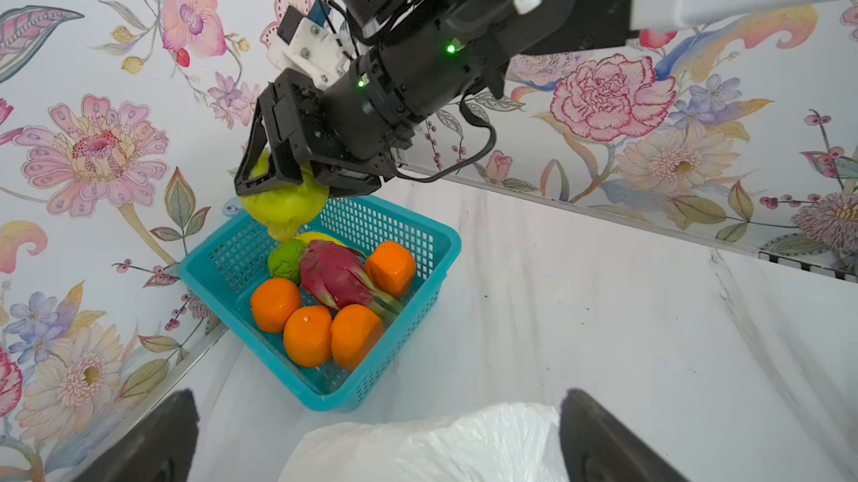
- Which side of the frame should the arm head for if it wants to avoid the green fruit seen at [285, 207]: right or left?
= right
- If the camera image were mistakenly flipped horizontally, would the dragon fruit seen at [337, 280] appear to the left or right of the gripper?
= right
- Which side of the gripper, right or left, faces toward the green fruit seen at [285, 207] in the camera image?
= left
